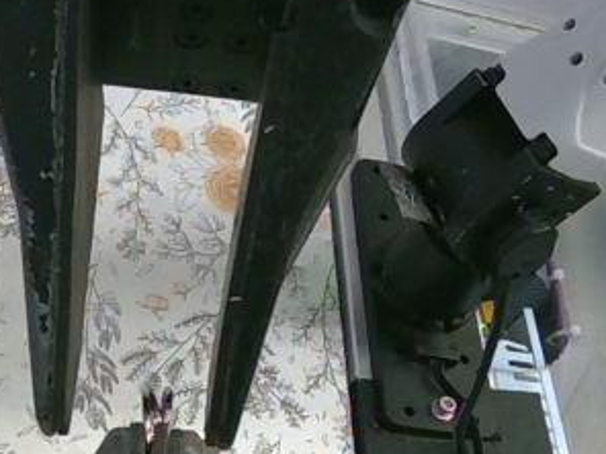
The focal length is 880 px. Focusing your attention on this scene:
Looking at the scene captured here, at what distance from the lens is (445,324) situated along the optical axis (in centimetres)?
53.7

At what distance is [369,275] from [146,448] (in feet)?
1.411

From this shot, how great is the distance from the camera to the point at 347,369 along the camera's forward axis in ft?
1.702

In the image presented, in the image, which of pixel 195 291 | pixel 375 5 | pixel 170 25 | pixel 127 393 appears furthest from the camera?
pixel 195 291

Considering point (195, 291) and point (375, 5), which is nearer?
point (375, 5)

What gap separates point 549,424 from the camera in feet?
1.754

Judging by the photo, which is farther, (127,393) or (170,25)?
(127,393)

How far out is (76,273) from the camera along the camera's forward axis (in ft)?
0.465

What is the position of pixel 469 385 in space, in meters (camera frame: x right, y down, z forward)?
(0.095, 0.093, 0.522)

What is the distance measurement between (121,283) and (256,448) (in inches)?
4.81

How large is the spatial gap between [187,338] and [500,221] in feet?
0.575

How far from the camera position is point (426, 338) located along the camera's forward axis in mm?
532

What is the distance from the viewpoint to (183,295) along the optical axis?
504mm

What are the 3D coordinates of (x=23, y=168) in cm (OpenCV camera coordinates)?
(-4.3, -0.9, 13.3)

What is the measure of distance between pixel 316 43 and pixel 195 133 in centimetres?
46.3

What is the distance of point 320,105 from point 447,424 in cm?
39.6

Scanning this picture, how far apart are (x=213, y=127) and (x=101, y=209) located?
0.113 metres

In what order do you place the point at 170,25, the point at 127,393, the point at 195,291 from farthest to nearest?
the point at 195,291 → the point at 127,393 → the point at 170,25

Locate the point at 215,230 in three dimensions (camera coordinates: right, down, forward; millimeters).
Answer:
(-55, 3, 543)

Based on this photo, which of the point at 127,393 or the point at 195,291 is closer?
the point at 127,393

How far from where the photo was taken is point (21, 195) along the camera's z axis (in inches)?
5.31

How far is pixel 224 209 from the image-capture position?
556 millimetres

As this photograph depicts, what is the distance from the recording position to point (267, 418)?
0.473 metres
